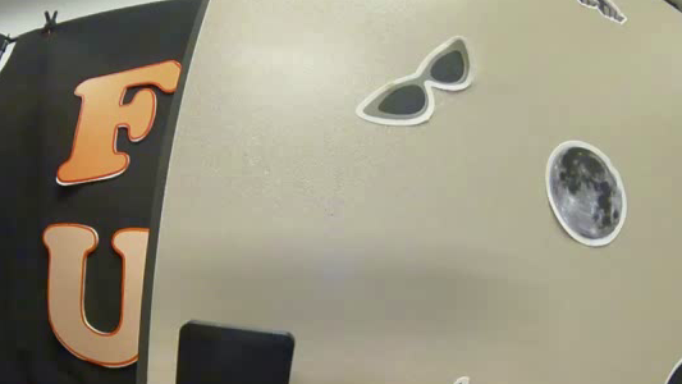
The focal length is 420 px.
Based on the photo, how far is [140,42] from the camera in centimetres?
80.5

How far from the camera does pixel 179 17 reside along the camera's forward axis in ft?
2.686

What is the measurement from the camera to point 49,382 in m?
0.589

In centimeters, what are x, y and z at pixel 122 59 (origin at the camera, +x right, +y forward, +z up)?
(-44.4, 79.4, 36.7)

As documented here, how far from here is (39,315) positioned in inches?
24.76

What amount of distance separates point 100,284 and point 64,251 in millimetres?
116

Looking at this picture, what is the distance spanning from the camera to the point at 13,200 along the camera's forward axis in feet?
2.291

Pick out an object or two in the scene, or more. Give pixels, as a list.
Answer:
- cabinet door (454, 214)

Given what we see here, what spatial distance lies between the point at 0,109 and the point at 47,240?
1.505 feet

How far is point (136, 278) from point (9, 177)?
17.33 inches

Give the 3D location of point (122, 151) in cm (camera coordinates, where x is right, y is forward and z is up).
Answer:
(-39.8, 71.5, 10.9)

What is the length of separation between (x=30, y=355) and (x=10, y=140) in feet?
1.840

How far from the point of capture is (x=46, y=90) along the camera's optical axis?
78.7cm

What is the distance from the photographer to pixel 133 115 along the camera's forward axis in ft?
2.418

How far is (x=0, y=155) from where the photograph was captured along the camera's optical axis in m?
0.730
